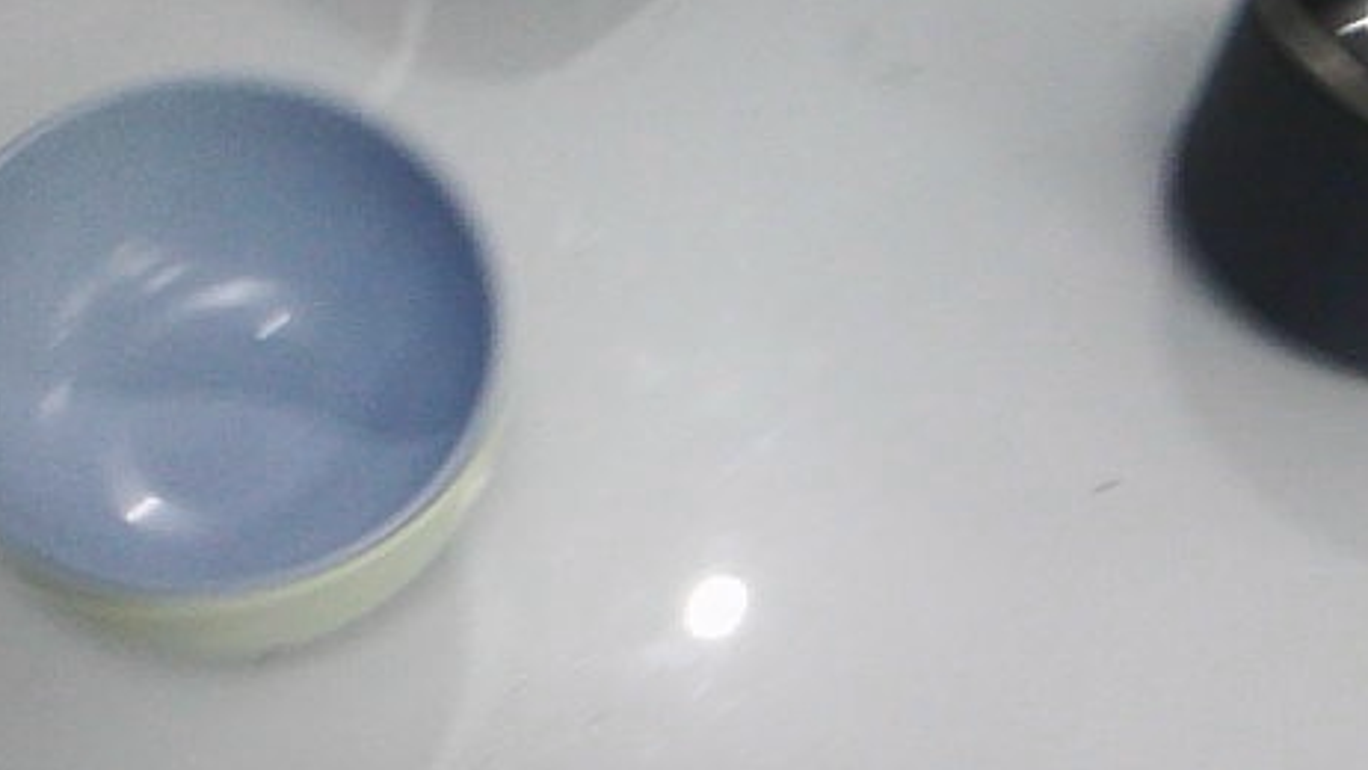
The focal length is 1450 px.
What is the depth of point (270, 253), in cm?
39.8
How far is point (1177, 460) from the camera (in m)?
0.451
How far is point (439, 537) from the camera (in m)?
0.367
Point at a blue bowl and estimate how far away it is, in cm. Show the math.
Position in the image: (202, 324)
Opposite edges: (204, 81), (204, 644)
Size in the image = 644 − 81 = 563 px
True size ≈ 14.2 cm
Depth = focal length × true size / size in the image = 1450 × 14.2 / 563 = 36.6 cm
